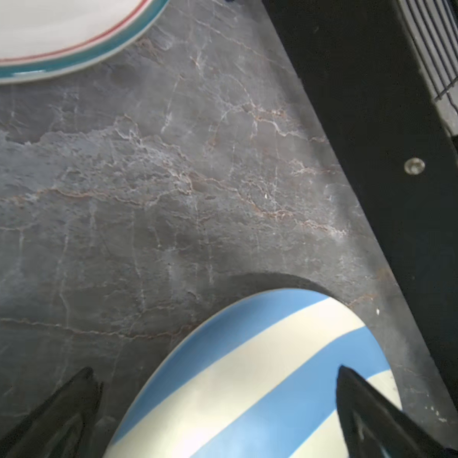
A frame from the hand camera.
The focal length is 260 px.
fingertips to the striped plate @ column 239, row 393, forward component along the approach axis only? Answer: 0.02 metres
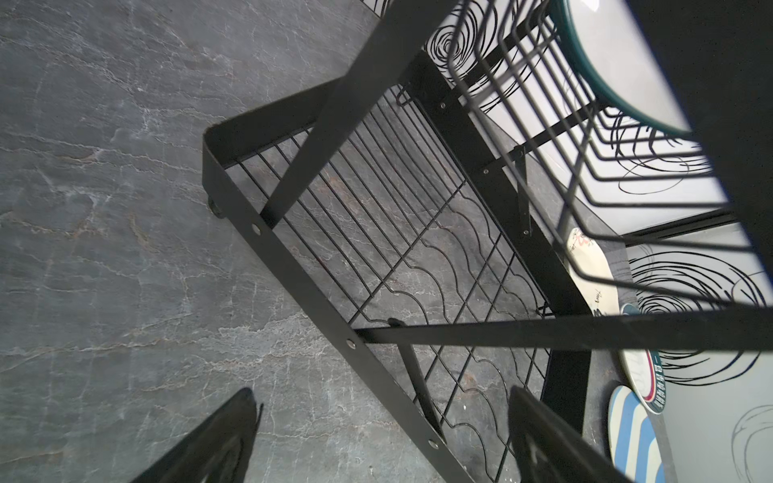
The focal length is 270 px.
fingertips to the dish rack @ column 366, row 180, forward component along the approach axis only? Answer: 0.24 metres
